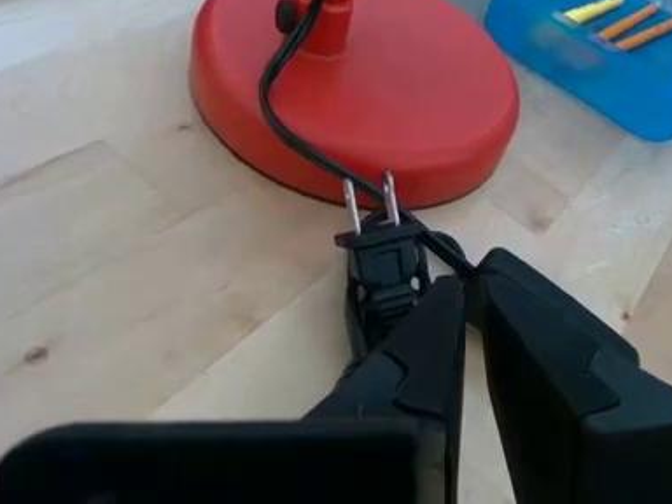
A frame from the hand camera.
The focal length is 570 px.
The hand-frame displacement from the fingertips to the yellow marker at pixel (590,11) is 11.1 centimetres to the right, 4.1 centimetres up and 31.4 centimetres forward.
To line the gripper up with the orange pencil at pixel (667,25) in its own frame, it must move 3.1 centimetres up.
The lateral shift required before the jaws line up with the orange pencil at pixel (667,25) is 17.6 centimetres to the right.
